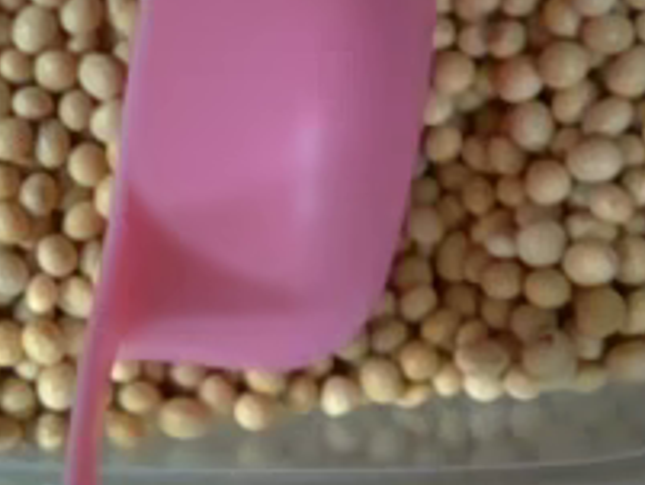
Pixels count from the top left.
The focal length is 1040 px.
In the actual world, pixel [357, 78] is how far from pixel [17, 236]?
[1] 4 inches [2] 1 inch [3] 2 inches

[3] 2 inches

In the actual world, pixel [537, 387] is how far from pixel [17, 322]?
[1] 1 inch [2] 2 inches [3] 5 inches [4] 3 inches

[4] 3 inches

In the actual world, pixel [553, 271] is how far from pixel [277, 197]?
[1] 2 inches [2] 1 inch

[1] 2 inches

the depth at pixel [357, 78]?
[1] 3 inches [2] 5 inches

[2] 5 inches

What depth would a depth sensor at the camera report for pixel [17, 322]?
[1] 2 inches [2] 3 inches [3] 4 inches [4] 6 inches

[4] 6 inches

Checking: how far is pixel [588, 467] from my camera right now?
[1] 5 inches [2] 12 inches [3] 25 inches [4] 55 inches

[1] 5 inches

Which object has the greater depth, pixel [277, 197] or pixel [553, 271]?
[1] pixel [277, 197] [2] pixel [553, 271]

[2] pixel [553, 271]

